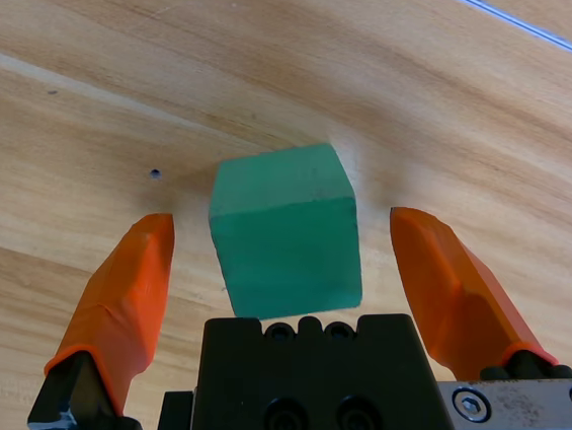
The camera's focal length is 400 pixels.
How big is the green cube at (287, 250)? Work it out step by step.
Real size ≈ 5.5 cm
Endpoints: (274, 152), (297, 315)
Size in the image = √((297 - 274)² + (315 - 152)²) = 165 px
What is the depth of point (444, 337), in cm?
10.4
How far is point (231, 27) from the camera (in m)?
0.123
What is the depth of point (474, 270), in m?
0.101
